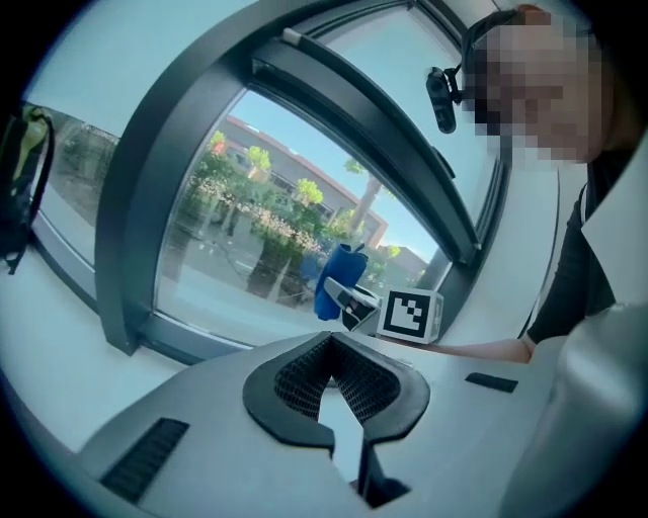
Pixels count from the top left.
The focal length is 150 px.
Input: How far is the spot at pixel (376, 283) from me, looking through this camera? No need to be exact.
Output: The camera is 484 mm from the spot at pixel (376, 283).
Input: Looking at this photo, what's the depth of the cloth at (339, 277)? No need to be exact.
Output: I'd say 275 mm.
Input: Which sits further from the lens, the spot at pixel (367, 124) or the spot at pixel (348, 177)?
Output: I'd go with the spot at pixel (348, 177).
